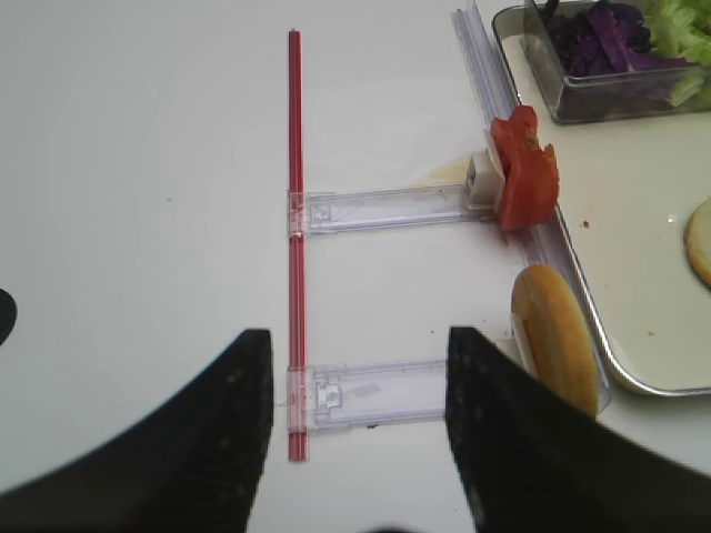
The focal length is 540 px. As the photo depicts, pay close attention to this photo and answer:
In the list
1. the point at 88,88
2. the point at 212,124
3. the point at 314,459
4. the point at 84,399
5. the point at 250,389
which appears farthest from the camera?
the point at 88,88

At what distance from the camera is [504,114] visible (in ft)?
1.513

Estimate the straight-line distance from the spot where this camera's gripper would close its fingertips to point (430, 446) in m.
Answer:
0.218

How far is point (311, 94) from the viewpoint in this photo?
48.8 cm

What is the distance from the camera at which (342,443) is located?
31.8 cm

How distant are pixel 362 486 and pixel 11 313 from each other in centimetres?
26.6

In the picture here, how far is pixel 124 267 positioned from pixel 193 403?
0.341 metres

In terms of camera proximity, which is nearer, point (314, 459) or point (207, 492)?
point (207, 492)

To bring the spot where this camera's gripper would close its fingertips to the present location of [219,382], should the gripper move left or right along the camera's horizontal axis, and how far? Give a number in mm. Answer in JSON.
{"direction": "left", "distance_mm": 24}

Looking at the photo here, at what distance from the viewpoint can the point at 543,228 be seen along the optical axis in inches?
15.43

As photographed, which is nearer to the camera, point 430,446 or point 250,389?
point 250,389

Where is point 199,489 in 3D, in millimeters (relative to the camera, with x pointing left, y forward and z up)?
(20, 69, -31)

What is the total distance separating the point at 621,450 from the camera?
0.070 meters

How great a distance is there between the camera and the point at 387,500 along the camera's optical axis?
0.301m

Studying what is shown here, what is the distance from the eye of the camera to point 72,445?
326 millimetres

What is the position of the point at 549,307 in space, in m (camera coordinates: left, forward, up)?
(-0.092, 0.263, -0.032)

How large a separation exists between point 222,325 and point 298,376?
0.064m

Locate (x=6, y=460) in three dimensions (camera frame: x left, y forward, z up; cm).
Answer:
(20.7, 32.3, -13.0)

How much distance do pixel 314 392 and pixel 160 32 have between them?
408mm

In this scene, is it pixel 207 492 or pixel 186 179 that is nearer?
pixel 207 492

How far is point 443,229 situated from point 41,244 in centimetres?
30.0

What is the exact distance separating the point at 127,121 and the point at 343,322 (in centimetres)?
27.6

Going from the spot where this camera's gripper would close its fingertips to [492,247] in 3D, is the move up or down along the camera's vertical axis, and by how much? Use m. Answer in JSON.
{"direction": "up", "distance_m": 0.023}

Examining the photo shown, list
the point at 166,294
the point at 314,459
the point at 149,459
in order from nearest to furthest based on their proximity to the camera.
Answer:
the point at 149,459 < the point at 314,459 < the point at 166,294

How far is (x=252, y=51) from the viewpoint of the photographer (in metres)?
0.527

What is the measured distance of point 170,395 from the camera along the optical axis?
0.340 m

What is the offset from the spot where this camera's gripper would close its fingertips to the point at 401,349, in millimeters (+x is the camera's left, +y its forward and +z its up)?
(-27, 228, -42)
